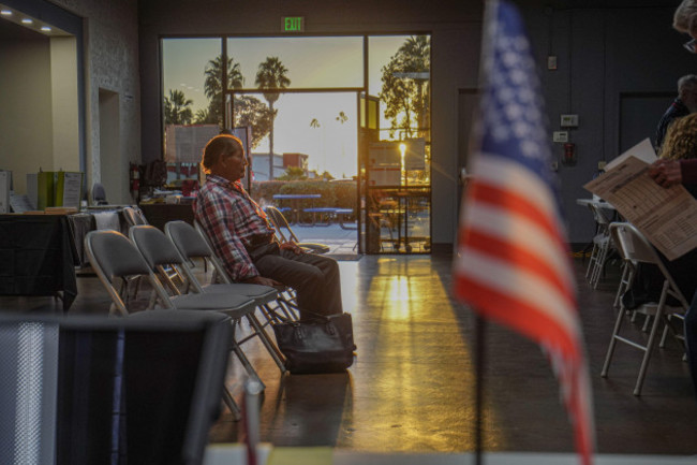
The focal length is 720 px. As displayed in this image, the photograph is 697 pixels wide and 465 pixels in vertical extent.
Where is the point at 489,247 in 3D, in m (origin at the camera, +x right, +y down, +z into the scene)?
(0.12, 0.01, 0.64)

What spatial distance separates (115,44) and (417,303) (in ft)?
20.7

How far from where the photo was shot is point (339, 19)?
1102 cm

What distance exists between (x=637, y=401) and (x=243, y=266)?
2.18 meters

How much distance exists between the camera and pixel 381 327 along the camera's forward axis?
538cm

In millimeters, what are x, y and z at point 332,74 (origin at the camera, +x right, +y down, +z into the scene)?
(-238, -2417, 11102)

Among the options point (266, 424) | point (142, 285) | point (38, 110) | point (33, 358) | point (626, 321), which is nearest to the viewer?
point (33, 358)

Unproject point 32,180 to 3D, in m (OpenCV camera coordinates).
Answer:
(-2.53, -0.41, 5.79)

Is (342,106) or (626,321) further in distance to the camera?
(342,106)

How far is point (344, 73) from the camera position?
1112 cm

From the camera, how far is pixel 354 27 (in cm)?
1105

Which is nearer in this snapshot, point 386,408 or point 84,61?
point 386,408

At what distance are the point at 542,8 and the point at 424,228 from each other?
12.1 ft

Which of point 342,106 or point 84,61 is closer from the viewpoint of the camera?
point 84,61

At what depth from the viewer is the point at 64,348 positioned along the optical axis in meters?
1.10

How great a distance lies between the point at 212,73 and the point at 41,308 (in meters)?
5.88

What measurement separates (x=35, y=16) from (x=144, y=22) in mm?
3241

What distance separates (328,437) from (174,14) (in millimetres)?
9453

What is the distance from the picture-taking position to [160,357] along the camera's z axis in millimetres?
1100

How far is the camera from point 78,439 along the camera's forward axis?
1080mm

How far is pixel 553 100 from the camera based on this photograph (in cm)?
1080

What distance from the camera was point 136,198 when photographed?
1065 cm

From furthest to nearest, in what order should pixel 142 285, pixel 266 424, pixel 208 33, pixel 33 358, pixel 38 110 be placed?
pixel 208 33
pixel 38 110
pixel 142 285
pixel 266 424
pixel 33 358
